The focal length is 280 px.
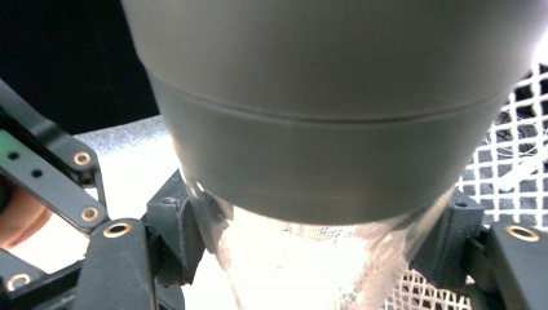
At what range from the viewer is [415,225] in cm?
6.3

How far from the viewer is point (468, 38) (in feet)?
0.12

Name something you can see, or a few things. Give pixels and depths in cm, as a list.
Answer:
- bottle [323,129]: 4.2 cm

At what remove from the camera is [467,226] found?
0.236 feet

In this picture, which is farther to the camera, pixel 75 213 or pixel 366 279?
pixel 75 213

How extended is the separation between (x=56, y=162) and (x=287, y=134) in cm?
11.8

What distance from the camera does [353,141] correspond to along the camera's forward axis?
4.3 centimetres

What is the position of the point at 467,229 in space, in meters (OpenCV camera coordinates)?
(0.050, 0.019, 0.072)

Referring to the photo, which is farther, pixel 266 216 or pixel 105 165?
pixel 105 165

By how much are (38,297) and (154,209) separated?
0.104ft

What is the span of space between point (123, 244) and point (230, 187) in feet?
0.10

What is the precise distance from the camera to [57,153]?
11.3 centimetres

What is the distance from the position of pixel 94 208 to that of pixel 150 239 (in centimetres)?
5.9

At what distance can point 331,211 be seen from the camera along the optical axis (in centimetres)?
5.3

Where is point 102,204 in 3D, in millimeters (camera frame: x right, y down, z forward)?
(-70, 21, 114)

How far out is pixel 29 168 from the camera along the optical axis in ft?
0.36

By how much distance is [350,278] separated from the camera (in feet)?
0.22

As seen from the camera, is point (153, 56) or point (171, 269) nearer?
point (153, 56)
